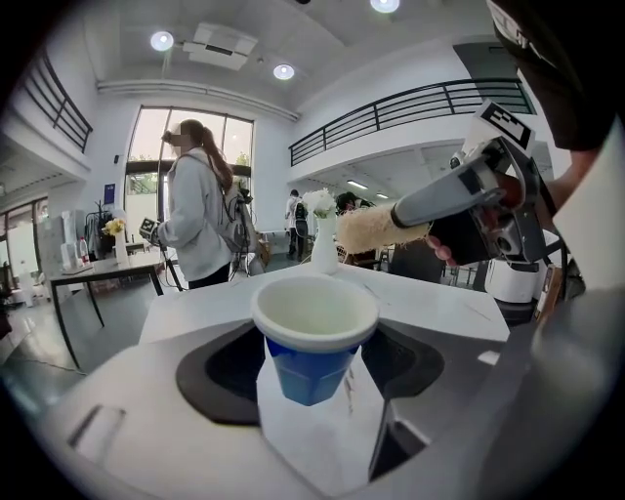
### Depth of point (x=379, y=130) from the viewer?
7.8 feet.

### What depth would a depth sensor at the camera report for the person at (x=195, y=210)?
1.7 feet.

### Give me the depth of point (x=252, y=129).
12.5 feet.

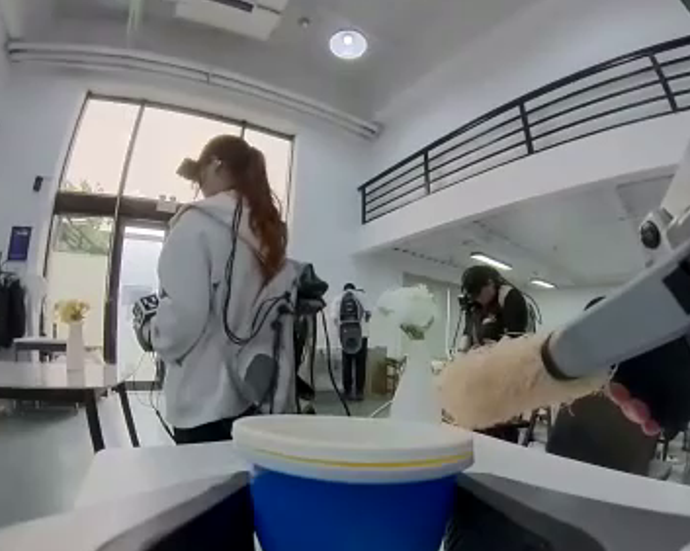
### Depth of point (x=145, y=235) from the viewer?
12.5 feet.

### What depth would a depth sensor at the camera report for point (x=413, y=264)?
19.7 feet.

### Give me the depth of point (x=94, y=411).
2.6 feet.

